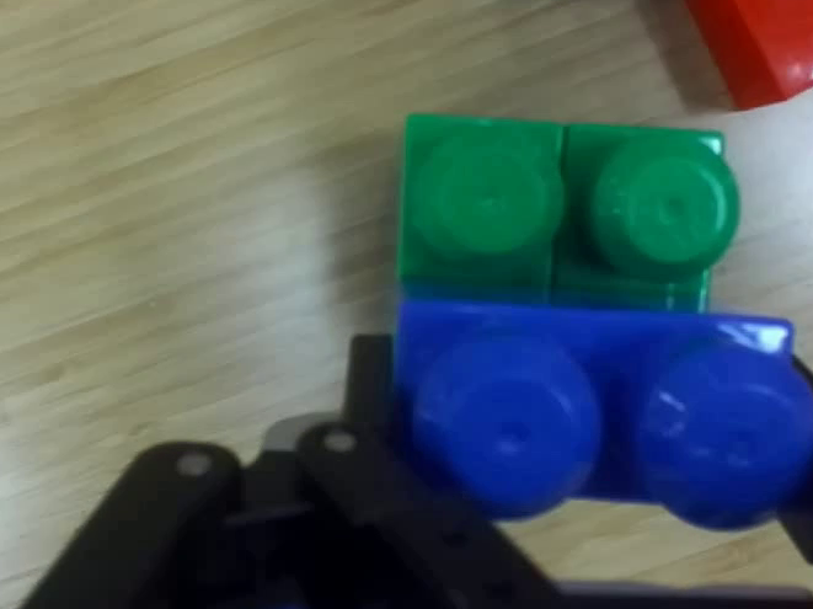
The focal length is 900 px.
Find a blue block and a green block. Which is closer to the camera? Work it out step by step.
Blue block: pixel (503, 428), depth: about 13.1 cm
Green block: pixel (486, 201), depth: about 16.4 cm
Comparison: 13.1 < 16.4
Closer: blue block
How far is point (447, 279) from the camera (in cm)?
17.3
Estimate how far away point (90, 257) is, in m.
0.265
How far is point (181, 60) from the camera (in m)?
0.258
